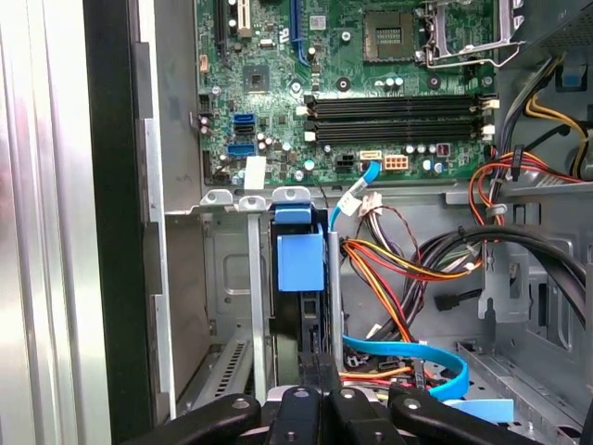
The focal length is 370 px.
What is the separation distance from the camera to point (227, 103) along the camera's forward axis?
0.995ft

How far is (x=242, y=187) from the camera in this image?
31.4cm

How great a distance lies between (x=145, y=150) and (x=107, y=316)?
0.239 feet

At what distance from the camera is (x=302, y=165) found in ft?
1.002

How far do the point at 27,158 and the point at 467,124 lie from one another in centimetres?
38.5

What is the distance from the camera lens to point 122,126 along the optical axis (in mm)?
151

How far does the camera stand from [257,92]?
30.3 centimetres

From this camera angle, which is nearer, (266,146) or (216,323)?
(266,146)

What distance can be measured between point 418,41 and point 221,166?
0.630 feet

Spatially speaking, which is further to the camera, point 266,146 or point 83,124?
point 83,124

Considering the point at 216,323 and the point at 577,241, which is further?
the point at 216,323

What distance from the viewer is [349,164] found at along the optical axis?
29.7cm

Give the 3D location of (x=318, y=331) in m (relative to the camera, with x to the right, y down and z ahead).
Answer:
(0.010, 0.050, 0.177)

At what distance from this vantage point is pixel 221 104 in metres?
0.304

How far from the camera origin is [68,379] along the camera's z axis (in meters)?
0.339

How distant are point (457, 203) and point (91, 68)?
27.8cm

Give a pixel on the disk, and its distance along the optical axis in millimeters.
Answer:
[301,320], 176 millimeters

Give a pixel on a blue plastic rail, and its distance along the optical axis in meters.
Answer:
[298, 260], 0.169 meters

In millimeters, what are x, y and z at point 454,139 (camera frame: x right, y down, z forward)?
(131, -73, 301)
